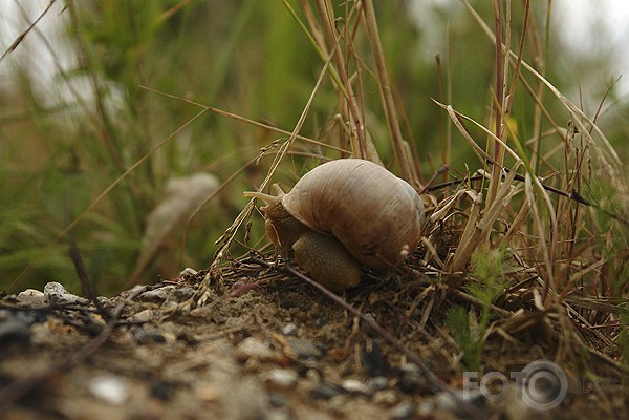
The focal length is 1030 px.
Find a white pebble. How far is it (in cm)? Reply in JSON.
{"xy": [110, 390], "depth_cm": 22.8}
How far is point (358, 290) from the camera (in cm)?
30.4
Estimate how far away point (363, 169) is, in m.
0.29
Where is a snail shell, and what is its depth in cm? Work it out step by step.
Position in the image: (344, 219)
Opposite edges: (266, 224), (421, 217)
Size in pixels = √((421 − 266)² + (224 − 217)²) = 155 px
True size ≈ 4.4 cm
Distance from the camera = focal length × true size / size in pixels = 1030 × 4.4 / 155 = 29.2 cm
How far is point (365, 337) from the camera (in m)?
0.28
